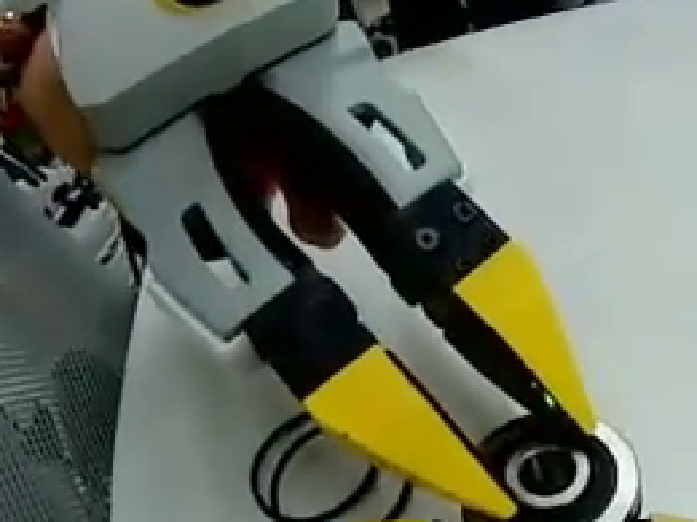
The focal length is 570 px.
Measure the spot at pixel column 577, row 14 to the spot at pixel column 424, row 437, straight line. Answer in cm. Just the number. 57.1
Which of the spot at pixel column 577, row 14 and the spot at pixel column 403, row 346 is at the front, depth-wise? spot at pixel column 403, row 346
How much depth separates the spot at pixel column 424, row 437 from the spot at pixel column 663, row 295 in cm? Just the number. 5.8
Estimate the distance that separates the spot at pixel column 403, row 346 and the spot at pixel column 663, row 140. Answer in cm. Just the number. 17.9
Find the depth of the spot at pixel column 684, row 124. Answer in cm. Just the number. 26.5
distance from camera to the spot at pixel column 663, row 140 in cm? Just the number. 25.6
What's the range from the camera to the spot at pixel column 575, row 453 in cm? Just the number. 11.5
